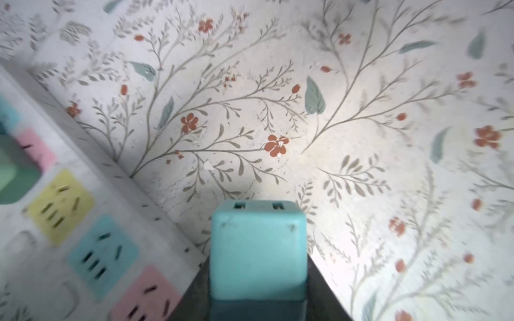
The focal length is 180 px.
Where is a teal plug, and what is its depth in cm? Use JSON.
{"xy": [258, 250], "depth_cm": 7.2}
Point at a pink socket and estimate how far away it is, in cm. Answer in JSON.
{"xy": [147, 294], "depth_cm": 10.4}
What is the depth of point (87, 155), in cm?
12.3
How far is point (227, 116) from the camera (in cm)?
15.3
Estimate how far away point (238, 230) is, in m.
0.072
